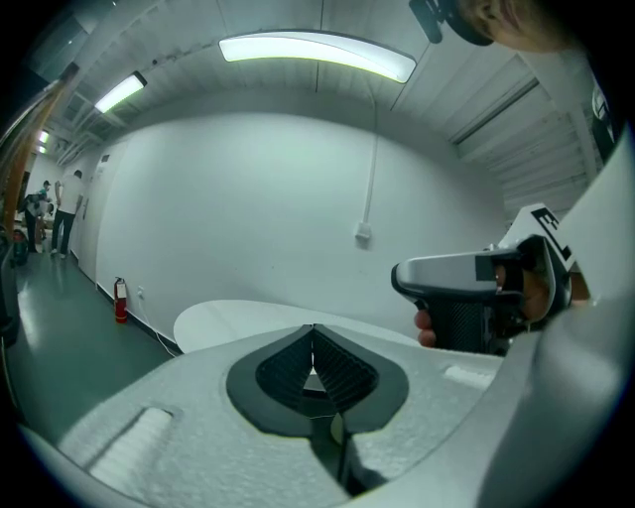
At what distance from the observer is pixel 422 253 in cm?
98.9

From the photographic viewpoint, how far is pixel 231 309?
666mm

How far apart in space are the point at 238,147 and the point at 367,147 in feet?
3.23

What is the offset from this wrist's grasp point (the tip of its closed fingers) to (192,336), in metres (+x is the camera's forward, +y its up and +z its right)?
(0.265, -0.228, -0.421)

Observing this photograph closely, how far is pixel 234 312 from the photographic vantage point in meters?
0.64

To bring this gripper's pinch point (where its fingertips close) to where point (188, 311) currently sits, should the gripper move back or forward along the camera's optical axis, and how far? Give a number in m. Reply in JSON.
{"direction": "forward", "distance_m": 0.392}

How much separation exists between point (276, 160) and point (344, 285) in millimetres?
984

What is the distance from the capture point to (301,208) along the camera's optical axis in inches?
37.12

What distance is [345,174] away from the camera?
0.96 metres

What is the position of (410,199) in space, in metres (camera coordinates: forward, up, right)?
(0.989, 0.398, 0.701)

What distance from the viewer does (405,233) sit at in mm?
982

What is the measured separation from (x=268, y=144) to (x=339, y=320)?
1.32 metres

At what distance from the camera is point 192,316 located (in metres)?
0.49

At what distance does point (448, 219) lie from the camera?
1.01 metres

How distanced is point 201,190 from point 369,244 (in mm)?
1275

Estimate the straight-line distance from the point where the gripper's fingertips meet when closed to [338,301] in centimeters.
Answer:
89.0

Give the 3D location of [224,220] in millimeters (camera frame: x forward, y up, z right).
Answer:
(917, 218, -630)

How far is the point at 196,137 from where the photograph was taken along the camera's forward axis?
90.7 centimetres

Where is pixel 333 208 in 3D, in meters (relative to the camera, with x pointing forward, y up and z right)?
(0.954, 0.287, 0.109)

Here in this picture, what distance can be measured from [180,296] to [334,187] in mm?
1412

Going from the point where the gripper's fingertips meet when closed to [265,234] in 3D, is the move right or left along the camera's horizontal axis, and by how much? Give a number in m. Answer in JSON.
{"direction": "left", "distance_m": 0.340}

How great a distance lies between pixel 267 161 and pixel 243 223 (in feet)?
1.56
